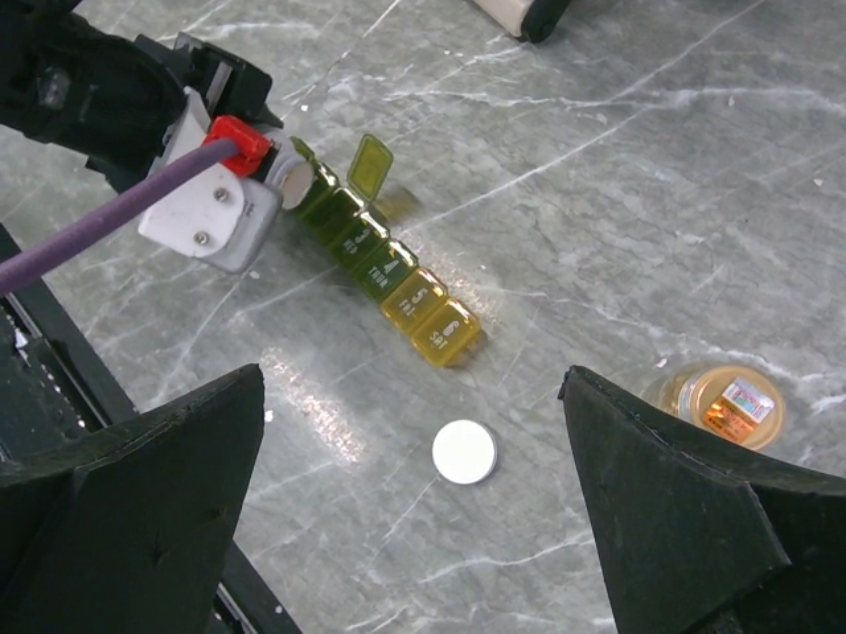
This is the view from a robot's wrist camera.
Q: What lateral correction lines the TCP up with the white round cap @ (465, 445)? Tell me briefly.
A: Roughly 2.5 cm to the right.
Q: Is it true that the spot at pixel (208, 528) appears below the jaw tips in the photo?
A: Yes.
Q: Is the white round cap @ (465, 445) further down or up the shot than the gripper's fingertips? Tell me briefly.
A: In the shot, the white round cap @ (465, 445) appears further down.
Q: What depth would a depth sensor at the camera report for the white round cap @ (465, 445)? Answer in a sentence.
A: It's roughly 32.2 cm from the lens.
